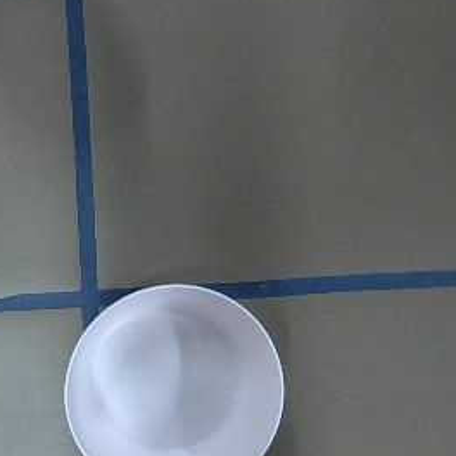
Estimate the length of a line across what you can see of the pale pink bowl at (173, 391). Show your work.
True size ≈ 12.0 cm
Opposite edges: (64, 392), (284, 392)
Size in pixels = 284 - 64 = 220 px
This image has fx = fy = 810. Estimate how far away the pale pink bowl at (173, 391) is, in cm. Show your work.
Distance from the camera = focal length * true size / size in pixels = 810 * 12.0 / 220 = 44.2 cm
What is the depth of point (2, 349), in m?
0.482
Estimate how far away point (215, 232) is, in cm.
47.8
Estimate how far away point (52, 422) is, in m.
0.487
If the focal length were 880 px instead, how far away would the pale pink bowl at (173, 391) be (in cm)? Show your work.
Distance from the camera = focal length * true size / size in pixels = 880 * 12.0 / 220 = 48.0 cm
